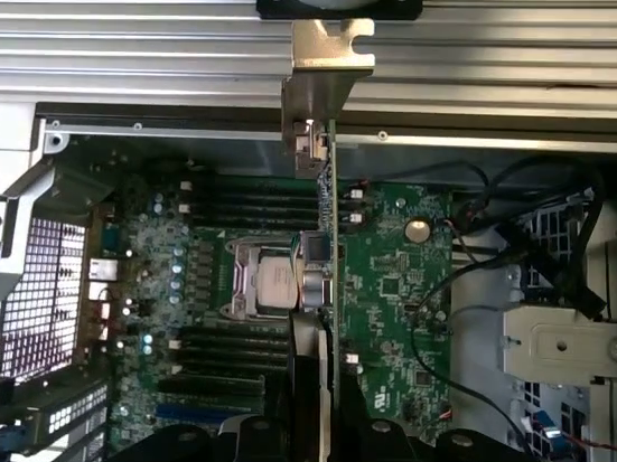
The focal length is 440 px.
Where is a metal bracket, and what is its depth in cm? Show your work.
Position in the image: (553, 345)
Edge pixels: (562, 383), (567, 309)
Apparent size = √((567 − 562)² + (383 − 309)²) = 74 px
Physical size ≈ 4.6 cm
Depth = focal length × physical size ÷ apparent size = 440 × 4.6 ÷ 74 = 27.4 cm
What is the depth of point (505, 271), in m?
0.38
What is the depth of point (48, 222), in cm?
31.0
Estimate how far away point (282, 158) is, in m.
0.33
